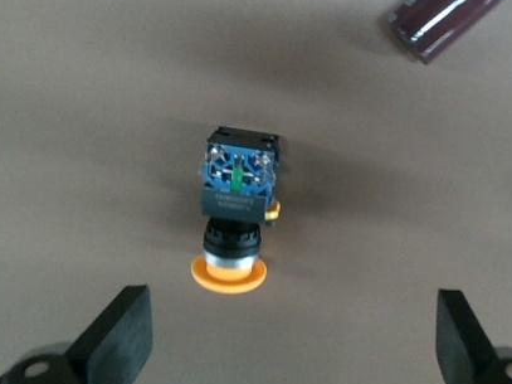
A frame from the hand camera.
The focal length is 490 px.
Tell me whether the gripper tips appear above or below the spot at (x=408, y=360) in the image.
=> Above.
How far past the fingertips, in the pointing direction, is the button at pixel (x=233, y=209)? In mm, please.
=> 73 millimeters.
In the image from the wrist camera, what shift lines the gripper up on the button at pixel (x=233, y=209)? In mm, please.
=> Left: 35 millimeters, then up: 10 millimeters.
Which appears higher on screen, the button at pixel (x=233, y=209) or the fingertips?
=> The button at pixel (x=233, y=209).
